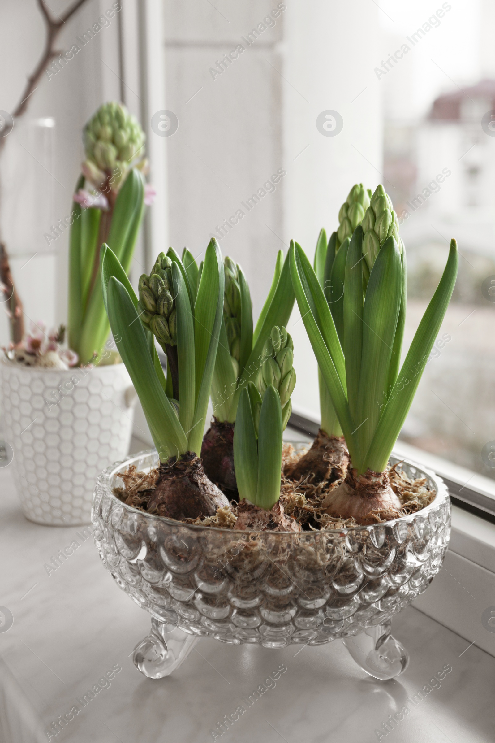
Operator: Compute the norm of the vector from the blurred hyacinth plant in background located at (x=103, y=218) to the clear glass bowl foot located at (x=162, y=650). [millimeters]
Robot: 332 millimeters
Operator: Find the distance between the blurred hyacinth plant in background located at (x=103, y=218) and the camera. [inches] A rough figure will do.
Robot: 28 inches
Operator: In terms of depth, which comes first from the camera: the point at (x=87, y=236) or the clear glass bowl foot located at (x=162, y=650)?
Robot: the clear glass bowl foot located at (x=162, y=650)
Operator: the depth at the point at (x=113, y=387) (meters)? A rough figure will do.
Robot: 0.69 meters
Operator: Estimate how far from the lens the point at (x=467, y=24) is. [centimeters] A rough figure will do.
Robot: 66 centimeters
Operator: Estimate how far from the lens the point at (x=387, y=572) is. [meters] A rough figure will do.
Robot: 0.45 meters
